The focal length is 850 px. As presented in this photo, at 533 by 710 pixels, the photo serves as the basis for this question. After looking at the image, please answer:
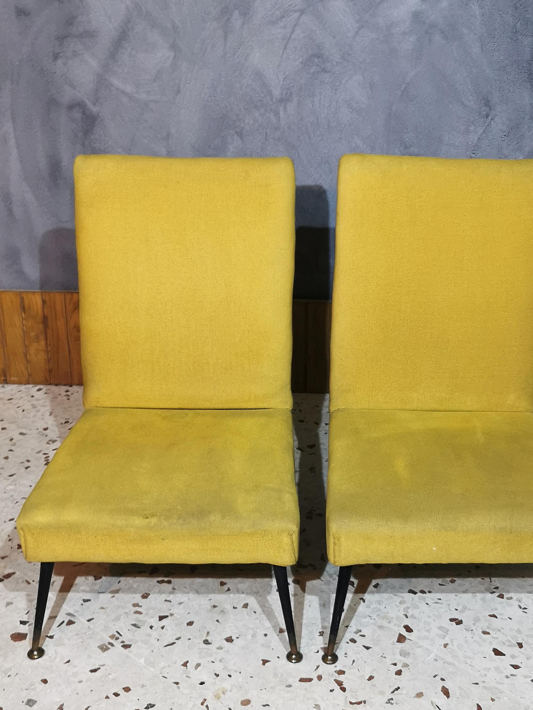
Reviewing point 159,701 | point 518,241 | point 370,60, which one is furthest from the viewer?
point 370,60

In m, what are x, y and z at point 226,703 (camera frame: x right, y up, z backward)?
(-0.08, -0.69, -1.61)

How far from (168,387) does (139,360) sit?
3.7 inches

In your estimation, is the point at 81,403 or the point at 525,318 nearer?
the point at 525,318

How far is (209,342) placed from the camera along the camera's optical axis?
2.01 meters

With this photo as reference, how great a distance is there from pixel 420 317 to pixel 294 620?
0.75 m

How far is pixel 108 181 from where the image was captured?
199 centimetres

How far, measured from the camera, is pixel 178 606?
189 cm

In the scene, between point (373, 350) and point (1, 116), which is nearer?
point (373, 350)

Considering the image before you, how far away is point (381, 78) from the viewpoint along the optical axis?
99.5 inches

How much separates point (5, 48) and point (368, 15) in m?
1.08

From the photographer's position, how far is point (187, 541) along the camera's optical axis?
162 centimetres

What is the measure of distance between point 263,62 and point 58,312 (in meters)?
1.04

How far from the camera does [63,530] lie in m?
1.63

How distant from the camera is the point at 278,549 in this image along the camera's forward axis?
1623mm

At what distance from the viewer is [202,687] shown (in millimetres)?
1659

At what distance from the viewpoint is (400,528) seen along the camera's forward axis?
1603 mm

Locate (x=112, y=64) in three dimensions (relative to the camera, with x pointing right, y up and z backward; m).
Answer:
(-0.45, 0.85, -2.60)

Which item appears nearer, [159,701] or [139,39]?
[159,701]

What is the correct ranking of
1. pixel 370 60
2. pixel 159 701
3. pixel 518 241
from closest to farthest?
pixel 159 701, pixel 518 241, pixel 370 60

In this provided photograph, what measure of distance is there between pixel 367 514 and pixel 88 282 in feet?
2.85

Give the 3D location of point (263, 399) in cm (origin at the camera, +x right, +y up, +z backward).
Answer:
(-1, -11, -205)

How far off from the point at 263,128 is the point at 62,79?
2.03ft
